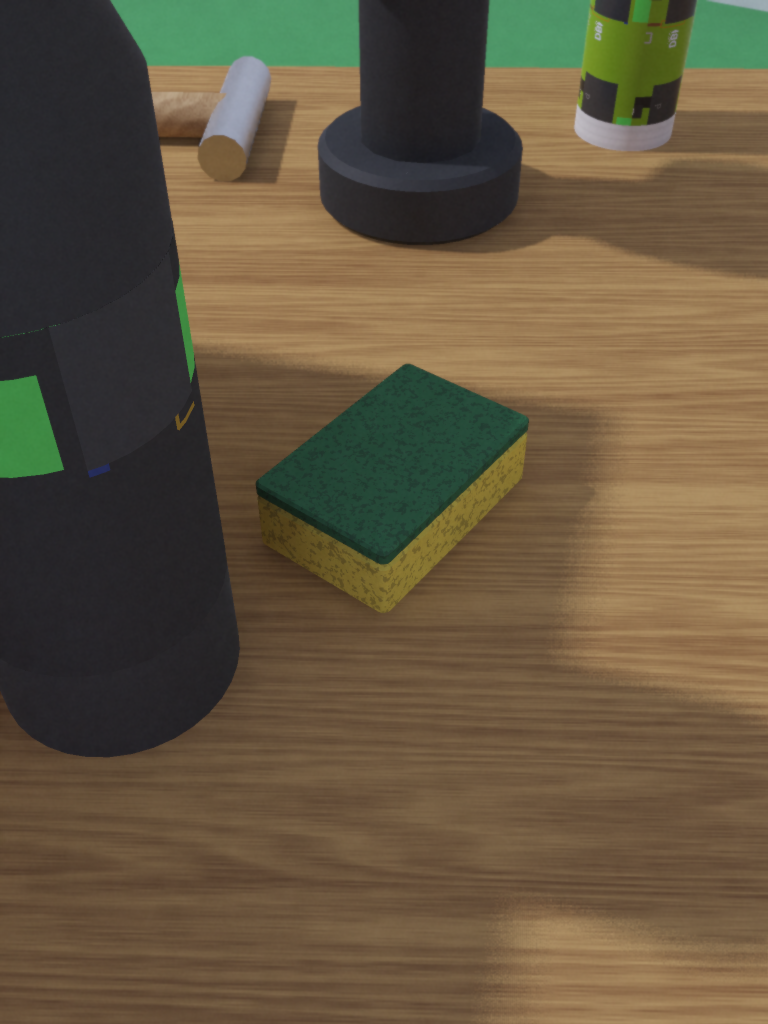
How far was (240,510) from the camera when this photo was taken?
0.384m

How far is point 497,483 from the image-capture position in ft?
1.229

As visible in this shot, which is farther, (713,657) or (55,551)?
(713,657)

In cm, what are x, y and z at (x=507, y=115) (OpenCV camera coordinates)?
(7.6, -24.3, 63.1)

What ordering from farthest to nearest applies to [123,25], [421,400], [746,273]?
[746,273] → [421,400] → [123,25]

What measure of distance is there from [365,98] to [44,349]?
347 mm

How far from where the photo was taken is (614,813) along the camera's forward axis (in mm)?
294

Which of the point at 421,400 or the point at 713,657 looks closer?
the point at 713,657

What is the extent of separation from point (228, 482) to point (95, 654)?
5.16 inches

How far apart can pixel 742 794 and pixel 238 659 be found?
0.522 feet

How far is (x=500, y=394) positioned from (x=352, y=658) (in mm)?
151

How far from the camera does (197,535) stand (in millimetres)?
276

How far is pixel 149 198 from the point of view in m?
0.213

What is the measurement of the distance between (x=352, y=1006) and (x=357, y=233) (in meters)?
0.382

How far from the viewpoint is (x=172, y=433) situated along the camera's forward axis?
24.8cm

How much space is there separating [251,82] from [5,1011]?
51.6 cm

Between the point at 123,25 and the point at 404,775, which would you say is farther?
the point at 404,775

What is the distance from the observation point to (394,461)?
35.6cm

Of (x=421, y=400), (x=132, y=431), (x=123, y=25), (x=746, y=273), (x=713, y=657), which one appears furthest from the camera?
(x=746, y=273)

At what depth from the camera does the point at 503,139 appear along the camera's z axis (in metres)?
0.528

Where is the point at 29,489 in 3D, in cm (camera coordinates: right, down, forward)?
(-8.0, -0.5, 23.2)

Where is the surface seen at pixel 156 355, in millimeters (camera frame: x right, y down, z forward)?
(-51, -35, 231)

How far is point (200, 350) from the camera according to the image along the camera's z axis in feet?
1.497
